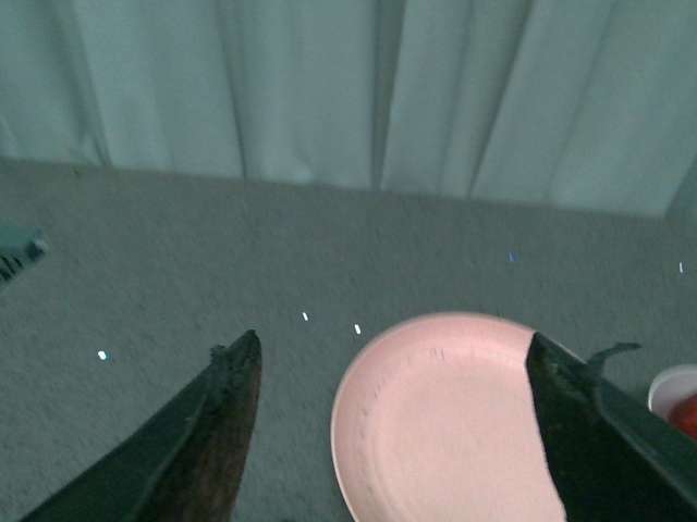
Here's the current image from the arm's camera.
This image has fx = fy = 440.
Q: Range to pixel (469, 26)? Say it as you would aloud.
A: four hundred seventy-four millimetres
Q: Tell me which of pixel (119, 280) and pixel (186, 66) sits nearer to the lens.
A: pixel (119, 280)
Q: which one closer to camera, pixel (207, 468) or pixel (442, 497)?
A: pixel (207, 468)
Q: is pixel (454, 303) behind pixel (161, 215) depth-wise
Return a boolean.
A: false
Q: How long would a straight line from pixel (207, 468) to pixel (442, 497) be? Say it as you would aloud.
A: two hundred seventy-eight millimetres
Q: Measure the straight-line distance from pixel (454, 303) to pixel (186, 66). Say it as you would aloud.
A: four hundred thirty-five millimetres
